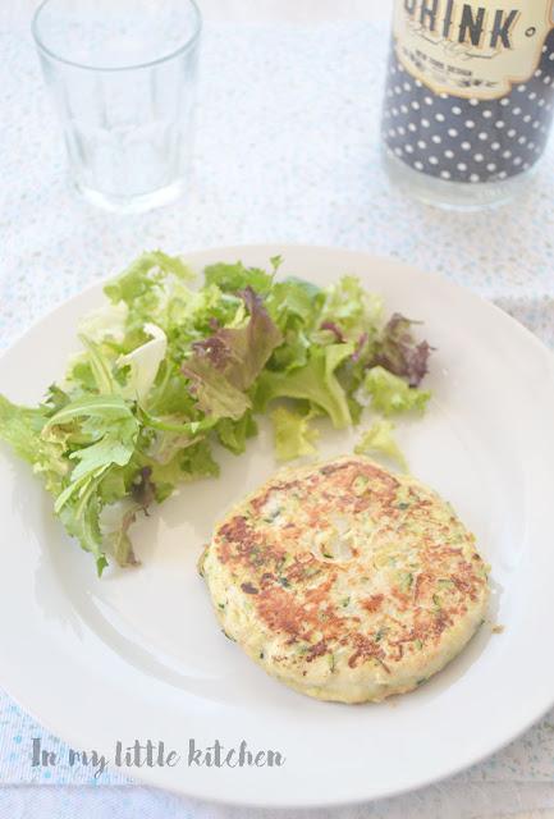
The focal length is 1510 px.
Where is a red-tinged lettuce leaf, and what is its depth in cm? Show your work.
Pixel: (232, 361)
Edge pixels: (204, 412), (262, 303)
Span in pixels = √((262 - 204)² + (412 - 303)²) = 123 px
Real span ≈ 5.1 cm
Distance from the camera = focal length · real span / span in pixels = 1510 · 5.1 / 123 = 62.6 cm
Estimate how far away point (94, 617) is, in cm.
57.9
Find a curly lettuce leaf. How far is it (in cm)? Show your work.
Pixel: (311, 384)
Edge pixels: (256, 389), (339, 383)
Span in pixels = √((339 - 256)² + (389 - 383)²) = 83 px
Real span ≈ 3.6 cm
Distance from the camera = focal length · real span / span in pixels = 1510 · 3.6 / 83 = 65.5 cm
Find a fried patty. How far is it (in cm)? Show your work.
Pixel: (347, 581)
Edge pixels: (204, 556), (485, 604)
Span in pixels = √((485 - 204)² + (604 - 556)²) = 285 px
Real span ≈ 10.7 cm
Distance from the camera = focal length · real span / span in pixels = 1510 · 10.7 / 285 = 56.7 cm
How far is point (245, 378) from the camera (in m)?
0.632
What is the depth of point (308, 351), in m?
0.648
